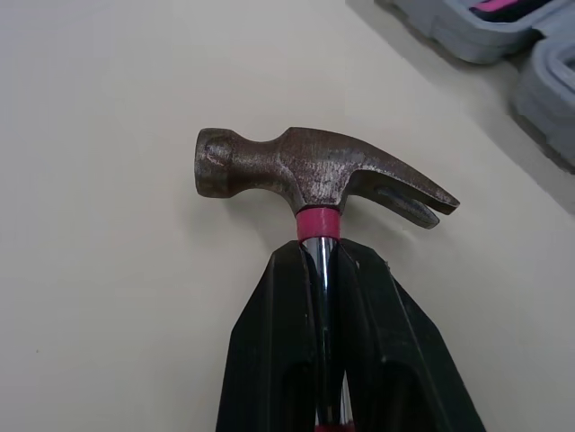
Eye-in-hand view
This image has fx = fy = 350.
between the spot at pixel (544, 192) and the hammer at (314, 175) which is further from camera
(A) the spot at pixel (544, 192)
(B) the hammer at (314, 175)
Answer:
A
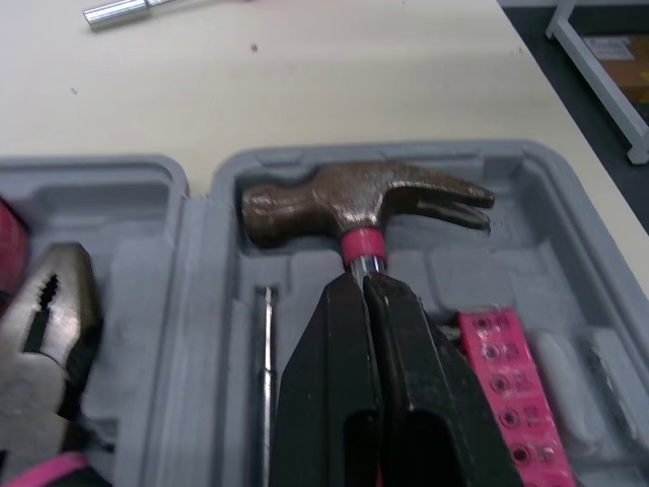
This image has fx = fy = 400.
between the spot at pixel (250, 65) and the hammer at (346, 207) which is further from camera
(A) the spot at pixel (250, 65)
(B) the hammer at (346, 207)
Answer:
A
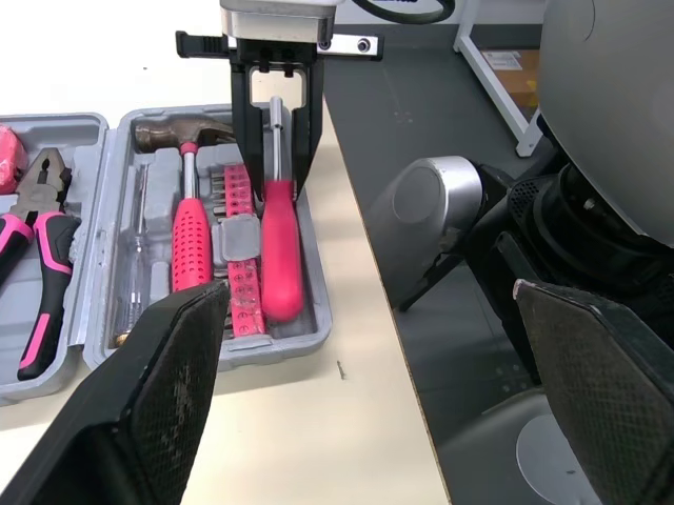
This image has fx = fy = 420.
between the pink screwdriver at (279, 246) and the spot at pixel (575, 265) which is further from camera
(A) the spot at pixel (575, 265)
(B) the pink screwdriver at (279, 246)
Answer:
A
